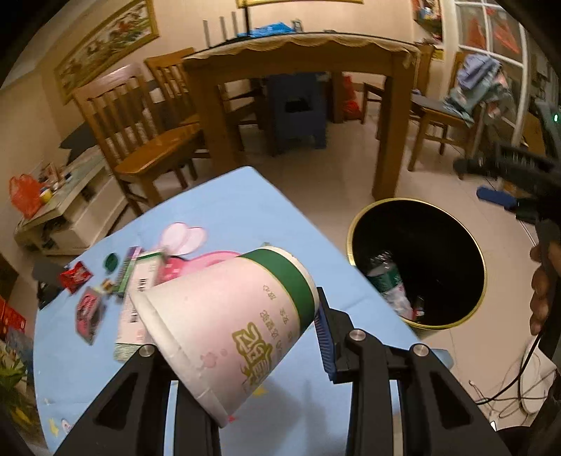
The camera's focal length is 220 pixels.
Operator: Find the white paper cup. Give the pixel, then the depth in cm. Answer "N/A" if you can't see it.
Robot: 224,323, 6.5 centimeters
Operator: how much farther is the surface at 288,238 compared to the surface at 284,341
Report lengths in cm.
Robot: The difference in camera distance, the surface at 288,238 minus the surface at 284,341, is 19.1 centimeters.
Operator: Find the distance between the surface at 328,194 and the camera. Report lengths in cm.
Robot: The surface at 328,194 lies at roughly 105.3 centimeters from the camera.
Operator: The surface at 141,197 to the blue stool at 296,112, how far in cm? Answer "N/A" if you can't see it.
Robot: The Euclidean distance from the surface at 141,197 to the blue stool at 296,112 measures 102.5 centimeters.
